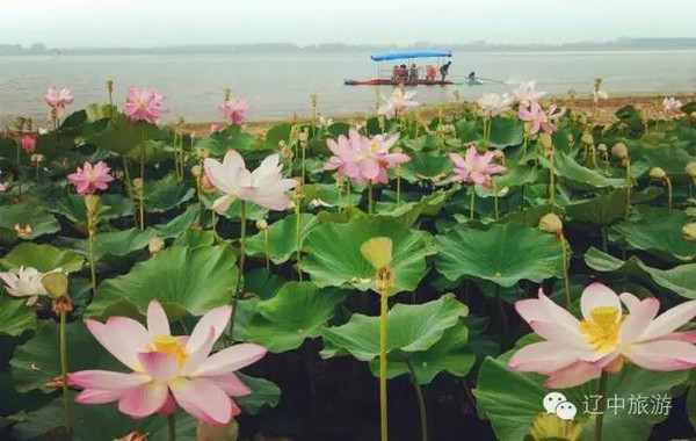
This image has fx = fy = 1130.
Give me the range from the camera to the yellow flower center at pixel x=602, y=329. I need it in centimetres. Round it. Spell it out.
one hundred thirty-seven centimetres

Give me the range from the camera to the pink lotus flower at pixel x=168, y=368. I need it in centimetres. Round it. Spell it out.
one hundred thirty-three centimetres

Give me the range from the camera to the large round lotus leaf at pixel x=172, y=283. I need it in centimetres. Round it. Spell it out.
two hundred ten centimetres

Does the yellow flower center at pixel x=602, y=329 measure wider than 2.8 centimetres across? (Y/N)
Y

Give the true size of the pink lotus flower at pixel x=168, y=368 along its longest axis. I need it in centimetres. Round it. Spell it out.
twenty-two centimetres

